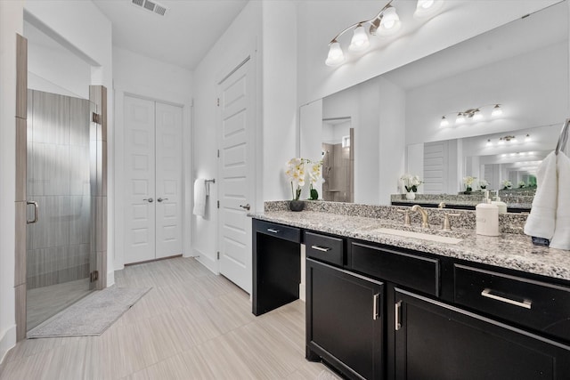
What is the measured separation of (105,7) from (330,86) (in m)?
2.51

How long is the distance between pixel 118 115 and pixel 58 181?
1.30 m

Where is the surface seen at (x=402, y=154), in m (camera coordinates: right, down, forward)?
(0.80, -0.24, 1.70)

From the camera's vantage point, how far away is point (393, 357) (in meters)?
1.11

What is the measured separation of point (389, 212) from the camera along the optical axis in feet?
5.68

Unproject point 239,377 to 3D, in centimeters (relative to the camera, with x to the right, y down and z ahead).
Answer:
(-27, 109, 145)

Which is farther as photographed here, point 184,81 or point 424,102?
point 184,81

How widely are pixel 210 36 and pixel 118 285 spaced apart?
311 cm

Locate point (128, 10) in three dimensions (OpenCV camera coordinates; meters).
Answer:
(-1.65, -1.89, 2.63)

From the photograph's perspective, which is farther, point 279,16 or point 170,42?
point 170,42

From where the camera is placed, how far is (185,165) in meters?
3.87

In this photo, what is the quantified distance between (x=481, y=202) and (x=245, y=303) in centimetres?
203

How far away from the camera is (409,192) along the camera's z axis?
5.44ft

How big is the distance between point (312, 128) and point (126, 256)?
3.06 m

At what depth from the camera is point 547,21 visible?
1162mm

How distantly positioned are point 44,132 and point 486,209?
3302 mm

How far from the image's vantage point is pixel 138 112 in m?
3.49

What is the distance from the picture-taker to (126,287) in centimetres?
274

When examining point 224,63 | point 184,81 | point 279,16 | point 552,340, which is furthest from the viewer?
point 184,81

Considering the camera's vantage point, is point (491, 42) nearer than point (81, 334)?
Yes

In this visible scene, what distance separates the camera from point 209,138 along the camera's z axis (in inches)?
132

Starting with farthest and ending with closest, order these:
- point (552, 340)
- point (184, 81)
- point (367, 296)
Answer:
point (184, 81) → point (367, 296) → point (552, 340)

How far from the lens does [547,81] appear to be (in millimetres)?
1184
